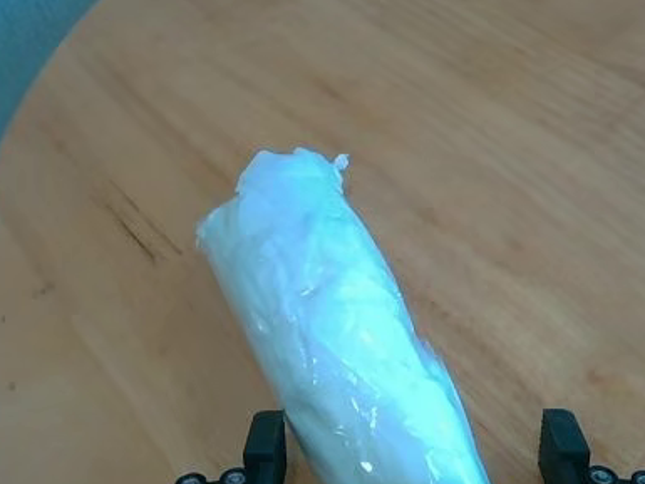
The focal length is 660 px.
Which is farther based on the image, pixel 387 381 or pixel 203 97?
pixel 203 97

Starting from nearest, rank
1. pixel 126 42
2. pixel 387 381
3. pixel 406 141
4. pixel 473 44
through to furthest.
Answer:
pixel 387 381 < pixel 406 141 < pixel 473 44 < pixel 126 42

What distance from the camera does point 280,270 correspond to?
0.18 metres

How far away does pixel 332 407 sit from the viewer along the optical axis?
6.26 inches

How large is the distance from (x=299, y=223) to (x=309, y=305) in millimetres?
25

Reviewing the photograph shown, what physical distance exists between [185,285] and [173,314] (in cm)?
1.2

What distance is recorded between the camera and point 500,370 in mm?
199

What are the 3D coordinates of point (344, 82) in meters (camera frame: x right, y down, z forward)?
(0.010, -0.069, 0.287)

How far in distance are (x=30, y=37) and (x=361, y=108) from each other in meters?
0.27

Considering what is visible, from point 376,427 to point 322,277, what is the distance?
41 millimetres

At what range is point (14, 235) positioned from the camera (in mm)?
261

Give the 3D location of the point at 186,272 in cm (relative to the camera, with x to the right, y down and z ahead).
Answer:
(-4.8, 1.1, 23.8)

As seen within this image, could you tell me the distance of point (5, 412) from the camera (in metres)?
0.22

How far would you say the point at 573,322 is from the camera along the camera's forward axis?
20.5cm

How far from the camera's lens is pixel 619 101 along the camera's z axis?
10.13 inches

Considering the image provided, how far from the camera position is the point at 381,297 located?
0.17 meters

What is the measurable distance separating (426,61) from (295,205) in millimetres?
135

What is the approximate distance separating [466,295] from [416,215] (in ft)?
0.12

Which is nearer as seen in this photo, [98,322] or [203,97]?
[98,322]

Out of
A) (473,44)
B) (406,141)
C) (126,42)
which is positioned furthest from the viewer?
(126,42)

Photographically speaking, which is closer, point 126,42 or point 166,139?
point 166,139

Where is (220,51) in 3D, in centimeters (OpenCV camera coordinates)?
(-4.7, -9.0, 31.2)

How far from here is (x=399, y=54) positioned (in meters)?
0.29
